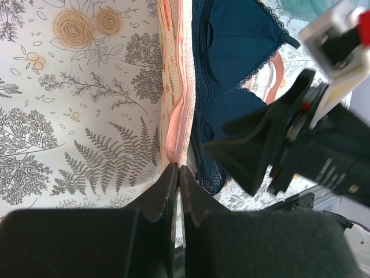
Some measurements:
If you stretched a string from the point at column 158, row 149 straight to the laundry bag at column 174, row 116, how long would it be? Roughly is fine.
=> Looks like 19 cm.
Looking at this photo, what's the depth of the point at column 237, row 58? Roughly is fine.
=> 32 cm.
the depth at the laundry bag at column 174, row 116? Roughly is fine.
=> It's 15 cm away.
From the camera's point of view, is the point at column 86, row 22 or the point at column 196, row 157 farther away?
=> My answer is the point at column 196, row 157.
